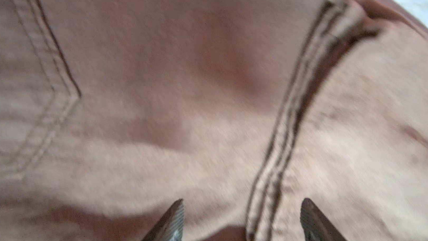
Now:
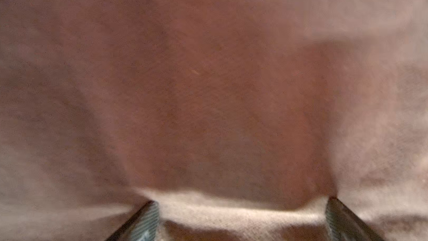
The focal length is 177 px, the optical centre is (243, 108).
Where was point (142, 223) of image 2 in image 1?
on the gripper
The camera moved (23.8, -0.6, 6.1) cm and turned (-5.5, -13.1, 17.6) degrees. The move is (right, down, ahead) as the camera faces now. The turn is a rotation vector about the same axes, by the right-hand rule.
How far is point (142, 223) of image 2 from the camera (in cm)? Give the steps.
Match in image 1: it moves with the camera, so can't triangulate
Depth by eye: about 8.0 cm
